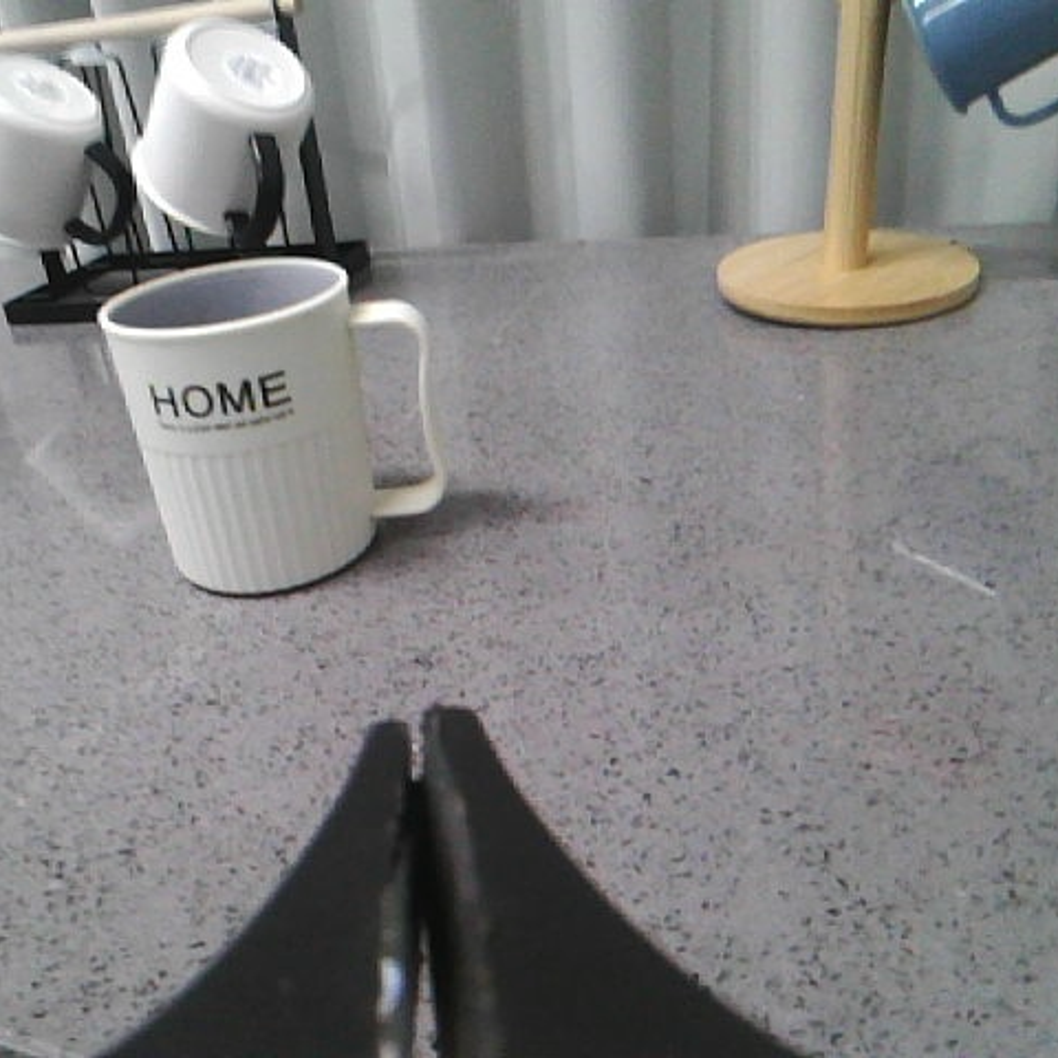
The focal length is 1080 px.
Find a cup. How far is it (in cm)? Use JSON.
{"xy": [234, 358], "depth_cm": 32.7}
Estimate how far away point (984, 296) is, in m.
0.543
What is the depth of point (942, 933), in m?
0.220
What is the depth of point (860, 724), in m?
0.279
